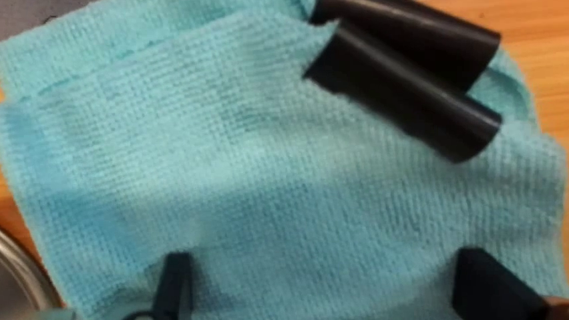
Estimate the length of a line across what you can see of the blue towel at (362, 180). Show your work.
Actual size ≈ 17.5 cm
Edge pixels: (4, 171), (564, 186)
Apparent size = √((564 - 4)² + (186 - 171)²) = 560 px
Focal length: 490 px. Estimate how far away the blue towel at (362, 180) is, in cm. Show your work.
Distance from the camera = focal length × actual size / apparent size = 490 × 17.5 / 560 = 15.3 cm
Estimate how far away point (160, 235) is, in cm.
16.3
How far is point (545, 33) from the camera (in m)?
0.163
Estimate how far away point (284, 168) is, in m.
0.156
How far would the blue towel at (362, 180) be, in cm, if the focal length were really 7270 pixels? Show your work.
Distance from the camera = focal length × actual size / apparent size = 7270 × 17.5 / 560 = 227.2 cm
